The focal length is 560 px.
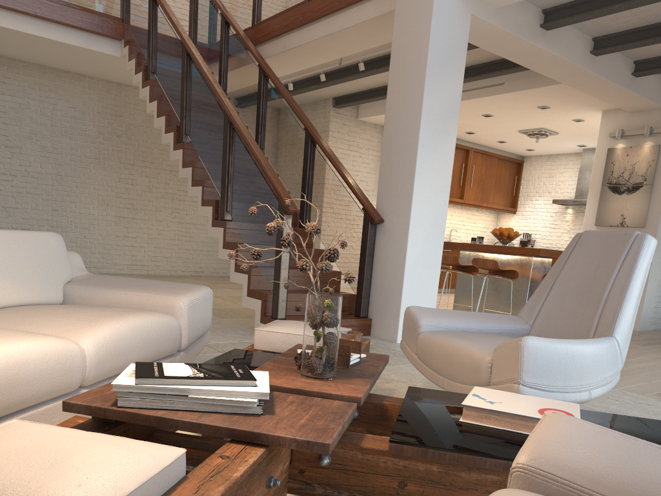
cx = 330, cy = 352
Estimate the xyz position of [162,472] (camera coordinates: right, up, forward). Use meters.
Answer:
(-0.31, -0.22, 1.04)

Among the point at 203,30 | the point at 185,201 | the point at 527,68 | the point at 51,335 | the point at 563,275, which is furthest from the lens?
the point at 185,201

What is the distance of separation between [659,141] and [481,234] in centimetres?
498

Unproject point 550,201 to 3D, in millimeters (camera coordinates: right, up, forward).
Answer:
(4342, 2997, 11117)

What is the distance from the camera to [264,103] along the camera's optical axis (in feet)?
20.5

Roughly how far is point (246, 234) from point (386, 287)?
1.31m

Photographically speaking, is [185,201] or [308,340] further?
[185,201]

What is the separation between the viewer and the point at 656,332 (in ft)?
24.2

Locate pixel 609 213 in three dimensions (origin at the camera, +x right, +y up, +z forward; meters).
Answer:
(3.71, 1.86, 7.50)

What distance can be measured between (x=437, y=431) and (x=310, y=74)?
676 centimetres

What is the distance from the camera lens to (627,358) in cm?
514

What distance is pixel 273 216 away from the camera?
4597 mm

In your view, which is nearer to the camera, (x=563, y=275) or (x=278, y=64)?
(x=563, y=275)

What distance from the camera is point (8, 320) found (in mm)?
2292

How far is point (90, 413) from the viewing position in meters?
1.41

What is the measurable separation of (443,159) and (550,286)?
220 cm

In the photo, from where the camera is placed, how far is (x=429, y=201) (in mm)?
4780

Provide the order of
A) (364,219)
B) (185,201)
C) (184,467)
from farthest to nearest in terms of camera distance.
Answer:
(185,201) > (364,219) > (184,467)

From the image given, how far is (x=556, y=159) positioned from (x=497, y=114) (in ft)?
11.1

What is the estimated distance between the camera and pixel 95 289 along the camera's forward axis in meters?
2.97

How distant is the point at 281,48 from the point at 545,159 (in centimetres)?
677

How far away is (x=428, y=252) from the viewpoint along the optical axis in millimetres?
4902

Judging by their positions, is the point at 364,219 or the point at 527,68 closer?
the point at 364,219
